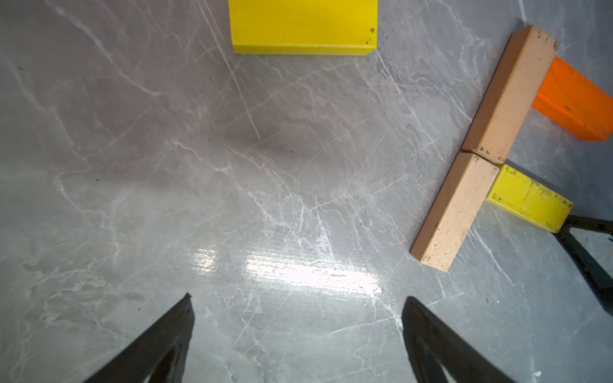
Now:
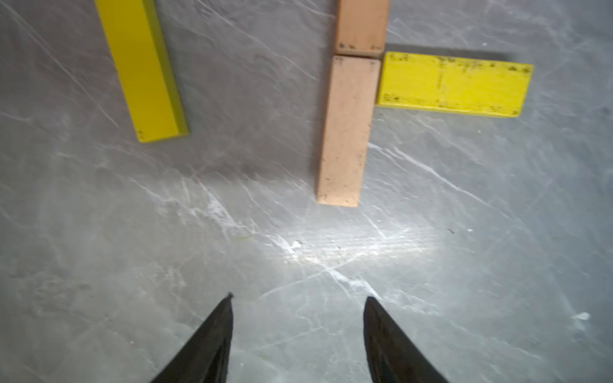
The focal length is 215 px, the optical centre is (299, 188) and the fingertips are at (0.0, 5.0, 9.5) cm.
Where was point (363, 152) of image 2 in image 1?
[466, 231]
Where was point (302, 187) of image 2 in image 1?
[401, 242]
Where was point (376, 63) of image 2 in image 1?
[497, 169]
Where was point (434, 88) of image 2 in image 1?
[522, 199]
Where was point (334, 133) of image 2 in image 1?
[453, 211]
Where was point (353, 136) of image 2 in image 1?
[464, 217]
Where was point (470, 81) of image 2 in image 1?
[541, 202]
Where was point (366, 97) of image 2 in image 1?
[483, 191]
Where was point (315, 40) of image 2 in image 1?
[453, 131]
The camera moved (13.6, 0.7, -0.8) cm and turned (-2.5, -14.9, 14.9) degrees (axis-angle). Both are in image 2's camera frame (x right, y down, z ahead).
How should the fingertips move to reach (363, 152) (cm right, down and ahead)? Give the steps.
In image 1: (466, 231)
Lens distortion: small
With the camera's turn undone = (466, 231) rotated by (2.5, 14.9, -14.9) degrees = (587, 167)
Shift in x = 587 − 363 = 224 px
Pixels from centre = 587 − 299 = 288 px
Depth = (focal length × move right − pixels from centre × move ahead) / shift = (215 × 13.6 − 288 × (-0.8)) / 224 = (2924 − (-230.4)) / 224 = 3154.4 / 224 = 14.1 cm
Right of the camera ≈ 4.2 cm
Down from the camera ≈ -2.2 cm
From the fingertips = (right, down, depth) − fingertips = (4.2, -2.2, 14.1) − (0.0, 5.0, 9.5) = (4.2, -7.2, 4.6) cm
Would closing now pinch that exact spot? no
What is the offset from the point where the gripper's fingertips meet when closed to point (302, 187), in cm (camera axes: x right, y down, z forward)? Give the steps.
In image 1: (401, 242)
Lens distortion: small
With the camera's turn undone = (401, 242) rotated by (2.5, 14.9, -14.9) degrees = (492, 200)
Shift in x = 492 − 302 = 190 px
Pixels from centre = 492 − 299 = 193 px
Depth = (focal length × move right − pixels from centre × move ahead) / shift = (215 × 13.6 − 193 × (-0.8)) / 190 = (2924 − (-154.4)) / 190 = 3078.4 / 190 = 16.2 cm
Right of the camera = (x − centre x) × depth / focal length = (302 − 299) × 16.2 / 215 = 0.2 cm
Down from the camera = (y − centre y) × depth / focal length = (187 − 188) × 16.2 / 215 = -0.1 cm
From the fingertips = (right, down, depth) − fingertips = (0.2, -0.1, 16.2) − (0.0, 5.0, 9.5) = (0.2, -5.1, 6.7) cm
Would closing now pinch that exact spot? no
